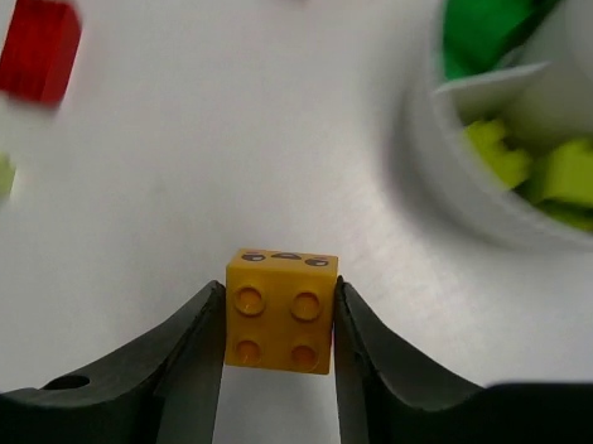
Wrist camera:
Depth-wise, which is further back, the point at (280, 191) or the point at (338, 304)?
The point at (280, 191)

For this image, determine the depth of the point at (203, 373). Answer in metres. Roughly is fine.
0.11 m

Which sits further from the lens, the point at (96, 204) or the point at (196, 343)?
The point at (96, 204)

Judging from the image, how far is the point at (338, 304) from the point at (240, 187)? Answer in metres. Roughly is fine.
0.17 m

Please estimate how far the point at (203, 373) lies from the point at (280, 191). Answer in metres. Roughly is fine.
0.18 m

